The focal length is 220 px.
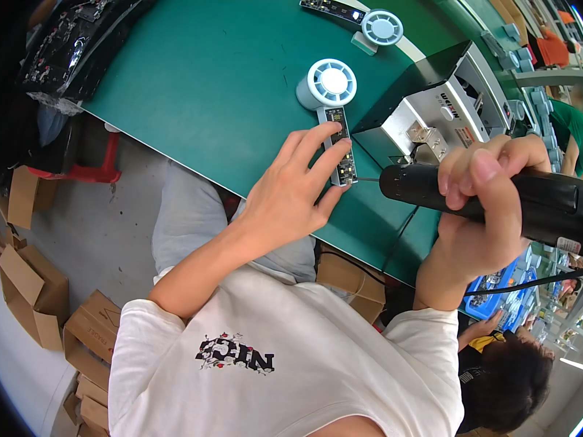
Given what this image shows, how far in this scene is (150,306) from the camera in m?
0.249

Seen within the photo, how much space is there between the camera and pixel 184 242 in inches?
17.31

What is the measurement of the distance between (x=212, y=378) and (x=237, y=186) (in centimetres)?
22.3

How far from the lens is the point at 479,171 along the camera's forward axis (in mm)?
77

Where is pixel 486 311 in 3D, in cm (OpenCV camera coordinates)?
(61.8, 30.1, 46.3)

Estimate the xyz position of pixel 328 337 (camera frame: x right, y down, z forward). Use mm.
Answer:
(47, 158, 265)

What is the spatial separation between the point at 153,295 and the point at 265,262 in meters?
0.234

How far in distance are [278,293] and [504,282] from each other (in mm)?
733

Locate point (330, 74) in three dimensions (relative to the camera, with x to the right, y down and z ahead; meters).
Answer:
(0.039, -0.157, 0.205)

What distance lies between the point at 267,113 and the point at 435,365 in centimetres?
39.8

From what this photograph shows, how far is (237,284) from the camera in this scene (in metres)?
0.372

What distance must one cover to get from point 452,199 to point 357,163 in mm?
196

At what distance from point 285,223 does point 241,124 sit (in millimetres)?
134

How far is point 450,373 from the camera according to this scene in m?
0.185

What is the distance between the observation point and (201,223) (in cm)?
47.3

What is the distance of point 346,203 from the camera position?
0.308 metres

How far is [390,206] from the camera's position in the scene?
12.81 inches

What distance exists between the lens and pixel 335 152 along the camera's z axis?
22.3 cm
